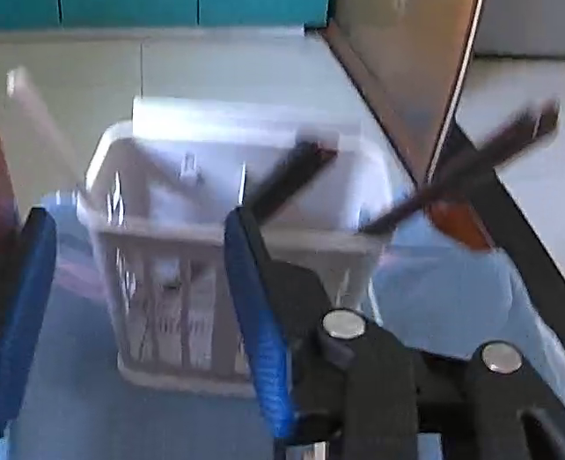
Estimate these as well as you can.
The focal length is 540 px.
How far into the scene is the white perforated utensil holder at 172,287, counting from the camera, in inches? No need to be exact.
10 inches

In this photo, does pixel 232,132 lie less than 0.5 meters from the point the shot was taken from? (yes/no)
Yes

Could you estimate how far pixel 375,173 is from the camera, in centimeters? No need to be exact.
28 centimeters

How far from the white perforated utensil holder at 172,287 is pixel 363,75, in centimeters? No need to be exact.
131 centimeters

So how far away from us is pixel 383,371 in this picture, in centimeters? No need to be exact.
8 centimeters

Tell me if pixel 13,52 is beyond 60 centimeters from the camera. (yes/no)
Yes

